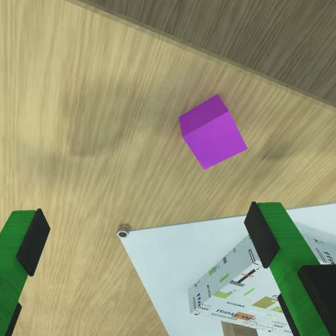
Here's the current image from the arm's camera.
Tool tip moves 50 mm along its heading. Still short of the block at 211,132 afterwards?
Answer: no
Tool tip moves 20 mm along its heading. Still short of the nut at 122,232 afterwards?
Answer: yes
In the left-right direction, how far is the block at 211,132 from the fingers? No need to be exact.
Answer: right 33 mm
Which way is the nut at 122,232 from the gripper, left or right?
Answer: left
